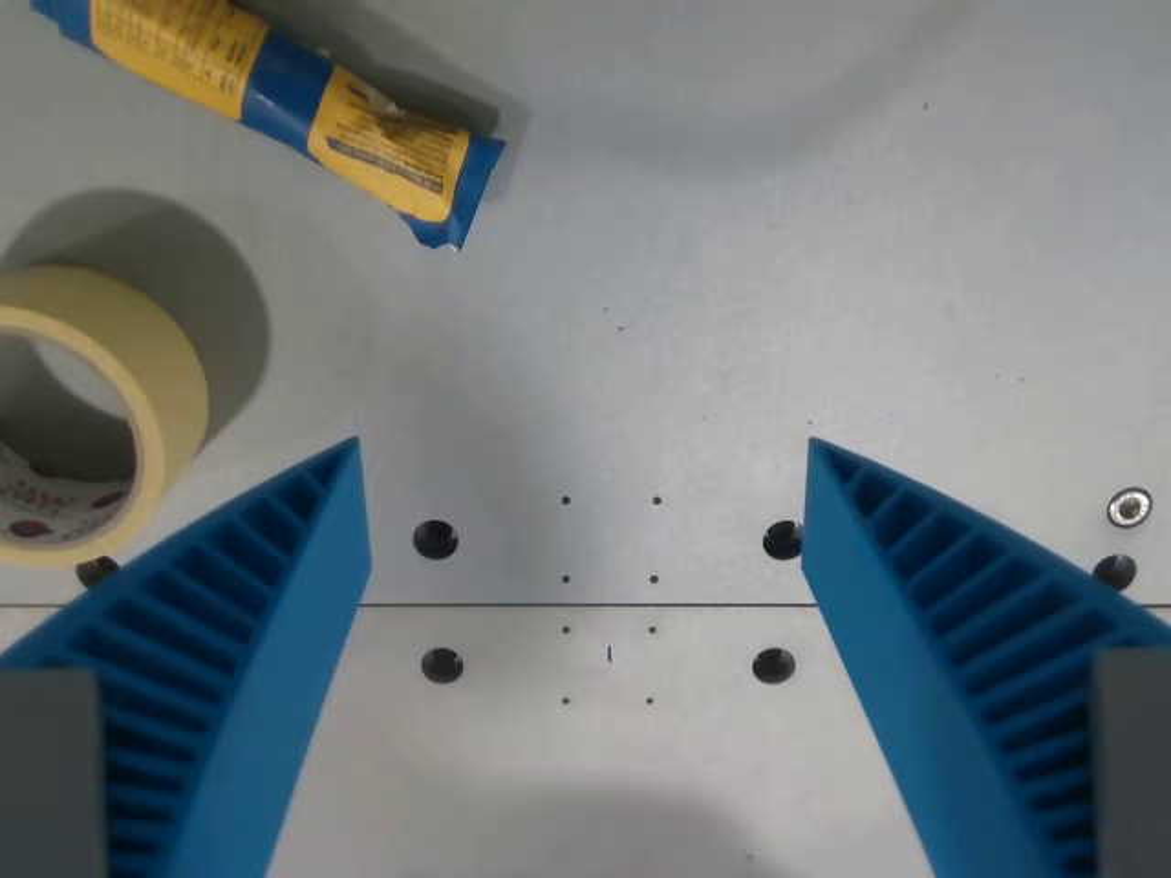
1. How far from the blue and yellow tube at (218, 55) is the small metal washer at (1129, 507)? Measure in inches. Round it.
14 inches.
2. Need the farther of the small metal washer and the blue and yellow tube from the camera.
The small metal washer.
